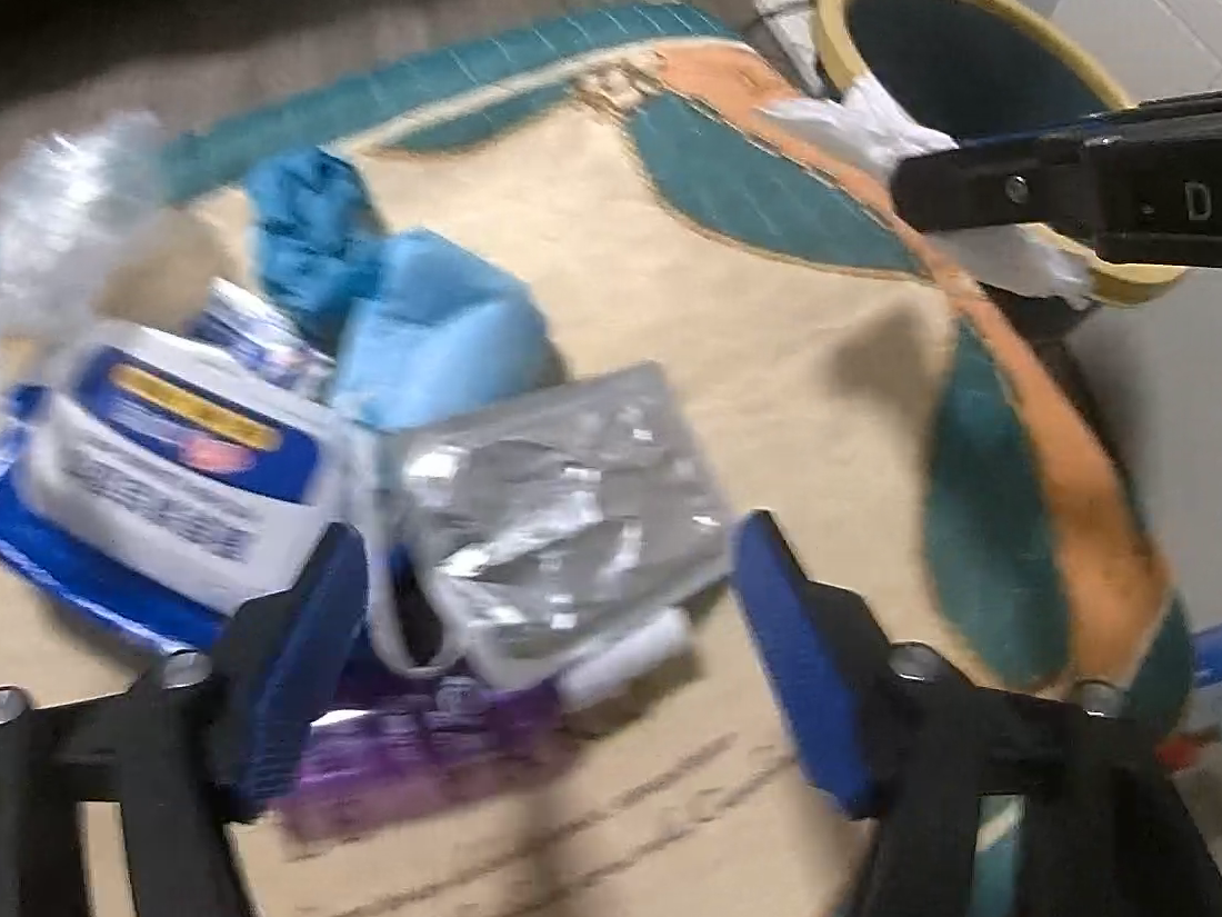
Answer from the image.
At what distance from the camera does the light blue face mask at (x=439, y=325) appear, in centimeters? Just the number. 18.2
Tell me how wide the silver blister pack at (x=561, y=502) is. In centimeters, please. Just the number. 6.6
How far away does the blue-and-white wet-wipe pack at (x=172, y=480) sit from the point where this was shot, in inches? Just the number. 6.2
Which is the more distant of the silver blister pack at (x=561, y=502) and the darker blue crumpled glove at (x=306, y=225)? darker blue crumpled glove
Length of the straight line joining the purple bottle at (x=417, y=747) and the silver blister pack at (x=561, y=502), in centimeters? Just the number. 7.1
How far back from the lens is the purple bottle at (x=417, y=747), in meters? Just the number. 0.140
